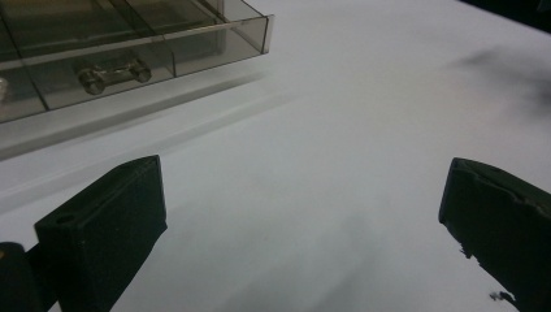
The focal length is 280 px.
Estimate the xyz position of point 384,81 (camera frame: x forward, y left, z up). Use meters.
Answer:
(0.292, -0.113, 0.078)

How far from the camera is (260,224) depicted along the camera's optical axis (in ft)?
0.526

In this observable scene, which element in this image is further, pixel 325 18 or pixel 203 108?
pixel 325 18

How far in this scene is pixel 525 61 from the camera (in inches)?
14.98

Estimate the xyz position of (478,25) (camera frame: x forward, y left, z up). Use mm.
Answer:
(457, -332, 214)

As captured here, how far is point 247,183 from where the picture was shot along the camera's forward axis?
178 mm

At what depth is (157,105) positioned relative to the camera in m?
0.216

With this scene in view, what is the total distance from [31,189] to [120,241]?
130 mm

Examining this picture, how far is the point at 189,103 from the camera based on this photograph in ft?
0.731

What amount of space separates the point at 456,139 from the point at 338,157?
117mm

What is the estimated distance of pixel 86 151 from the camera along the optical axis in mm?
176

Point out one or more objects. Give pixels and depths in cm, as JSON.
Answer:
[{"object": "box", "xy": [130, 44], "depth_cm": 15.4}]

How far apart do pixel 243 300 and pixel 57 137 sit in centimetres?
15.7

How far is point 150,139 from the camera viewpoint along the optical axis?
19.1 centimetres

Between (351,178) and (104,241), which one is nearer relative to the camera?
(104,241)

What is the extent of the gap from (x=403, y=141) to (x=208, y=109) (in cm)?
15.9

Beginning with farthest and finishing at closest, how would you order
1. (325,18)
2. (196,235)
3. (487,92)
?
(325,18)
(487,92)
(196,235)

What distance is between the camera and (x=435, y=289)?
5.89 inches
